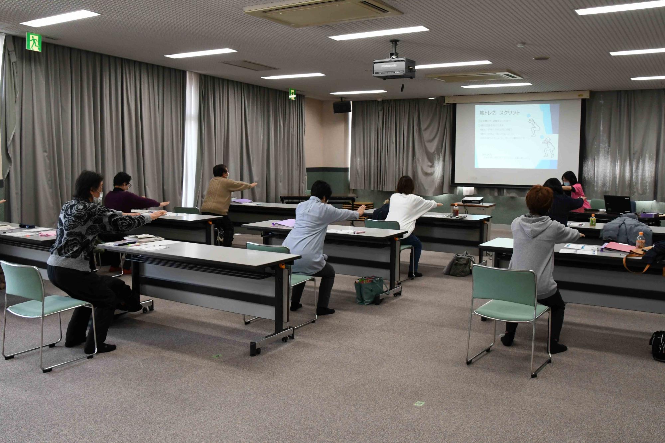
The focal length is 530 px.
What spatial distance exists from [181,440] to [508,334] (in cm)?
254

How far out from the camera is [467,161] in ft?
35.9

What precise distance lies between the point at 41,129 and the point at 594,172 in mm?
9110

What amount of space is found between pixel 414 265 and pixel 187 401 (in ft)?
12.5

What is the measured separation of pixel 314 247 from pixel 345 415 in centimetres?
189

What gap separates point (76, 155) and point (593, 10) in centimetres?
618

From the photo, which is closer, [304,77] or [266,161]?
[304,77]

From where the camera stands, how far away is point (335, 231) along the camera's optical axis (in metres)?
5.52

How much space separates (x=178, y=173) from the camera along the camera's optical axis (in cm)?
855

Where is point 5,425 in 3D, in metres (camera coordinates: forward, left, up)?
(2.75, 1.69, -1.06)

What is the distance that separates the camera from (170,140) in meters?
8.36

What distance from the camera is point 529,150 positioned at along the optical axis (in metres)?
10.3

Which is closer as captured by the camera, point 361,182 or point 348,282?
point 348,282

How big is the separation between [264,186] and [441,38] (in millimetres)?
5503

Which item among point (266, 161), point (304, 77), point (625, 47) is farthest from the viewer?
point (266, 161)

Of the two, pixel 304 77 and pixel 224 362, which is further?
pixel 304 77

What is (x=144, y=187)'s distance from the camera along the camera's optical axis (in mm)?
8000

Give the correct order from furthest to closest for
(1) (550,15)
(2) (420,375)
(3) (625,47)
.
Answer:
(3) (625,47) → (1) (550,15) → (2) (420,375)

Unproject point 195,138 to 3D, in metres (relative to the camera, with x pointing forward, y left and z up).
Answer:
(9.01, 2.32, 1.41)

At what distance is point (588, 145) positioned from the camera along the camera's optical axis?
992cm

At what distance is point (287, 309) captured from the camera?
3.98 metres

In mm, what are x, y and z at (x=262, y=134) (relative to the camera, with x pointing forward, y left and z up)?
(10359, 1355, 1701)

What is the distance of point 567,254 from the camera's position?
13.2ft
